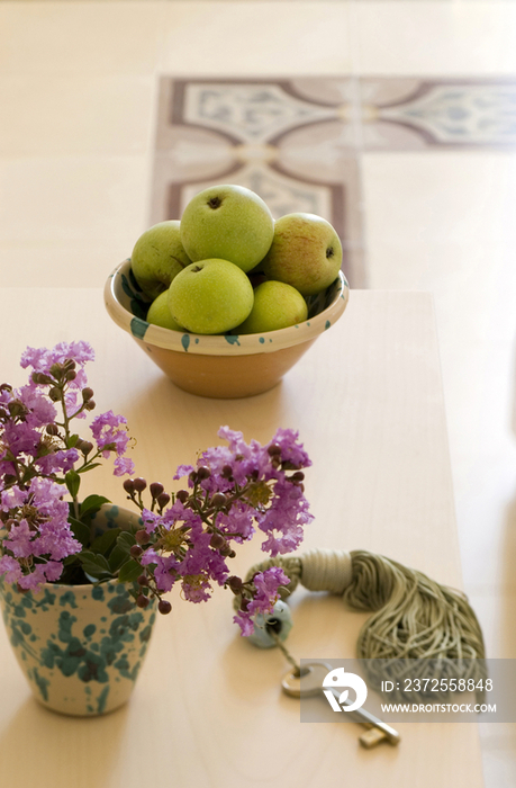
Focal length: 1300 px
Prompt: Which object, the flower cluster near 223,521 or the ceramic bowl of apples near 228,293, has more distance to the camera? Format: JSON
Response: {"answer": "ceramic bowl of apples"}

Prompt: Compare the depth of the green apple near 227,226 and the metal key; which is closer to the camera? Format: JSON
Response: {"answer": "metal key"}

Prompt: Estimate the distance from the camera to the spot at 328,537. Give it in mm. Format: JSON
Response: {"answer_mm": 904}

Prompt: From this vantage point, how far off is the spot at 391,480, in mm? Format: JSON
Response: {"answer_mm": 951}

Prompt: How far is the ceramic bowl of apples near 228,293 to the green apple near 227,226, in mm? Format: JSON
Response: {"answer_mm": 52}

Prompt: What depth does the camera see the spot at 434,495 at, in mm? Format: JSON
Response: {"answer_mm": 939}

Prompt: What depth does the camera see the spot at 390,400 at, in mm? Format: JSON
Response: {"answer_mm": 1032}

